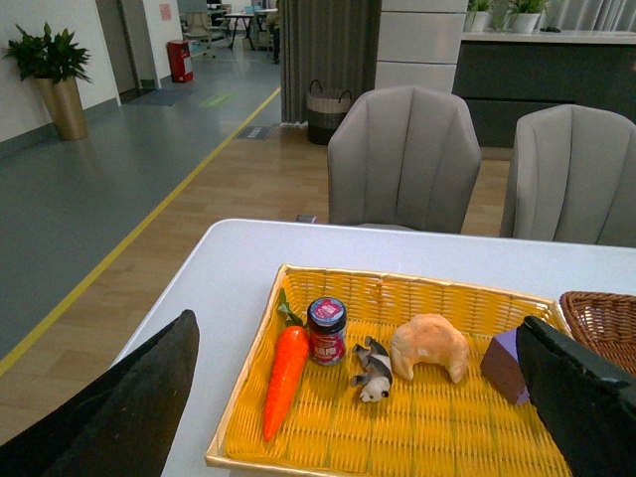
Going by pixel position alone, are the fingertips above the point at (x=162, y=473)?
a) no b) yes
b
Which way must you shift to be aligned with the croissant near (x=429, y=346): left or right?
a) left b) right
b
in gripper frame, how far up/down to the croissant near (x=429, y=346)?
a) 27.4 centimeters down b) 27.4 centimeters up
a
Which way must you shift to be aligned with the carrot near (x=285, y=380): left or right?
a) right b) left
b
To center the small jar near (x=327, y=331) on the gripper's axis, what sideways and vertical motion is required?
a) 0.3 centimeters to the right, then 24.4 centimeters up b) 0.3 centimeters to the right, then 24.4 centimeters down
b
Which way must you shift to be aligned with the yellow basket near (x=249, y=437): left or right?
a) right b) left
b
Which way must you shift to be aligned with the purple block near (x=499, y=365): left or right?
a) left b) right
b
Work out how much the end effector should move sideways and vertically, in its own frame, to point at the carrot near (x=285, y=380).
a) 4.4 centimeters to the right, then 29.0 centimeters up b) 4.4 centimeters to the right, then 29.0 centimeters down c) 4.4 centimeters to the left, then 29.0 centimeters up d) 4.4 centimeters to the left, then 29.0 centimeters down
d
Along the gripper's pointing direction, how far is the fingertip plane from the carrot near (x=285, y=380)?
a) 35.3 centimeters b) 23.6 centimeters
b
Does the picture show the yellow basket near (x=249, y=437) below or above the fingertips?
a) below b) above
a
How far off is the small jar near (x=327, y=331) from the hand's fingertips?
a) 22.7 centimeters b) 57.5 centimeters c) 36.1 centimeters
c
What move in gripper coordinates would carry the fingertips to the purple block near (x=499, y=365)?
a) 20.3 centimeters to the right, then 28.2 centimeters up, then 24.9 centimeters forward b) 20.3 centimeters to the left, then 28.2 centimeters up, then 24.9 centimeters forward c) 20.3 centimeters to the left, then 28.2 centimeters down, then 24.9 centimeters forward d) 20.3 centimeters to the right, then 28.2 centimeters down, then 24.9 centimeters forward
d
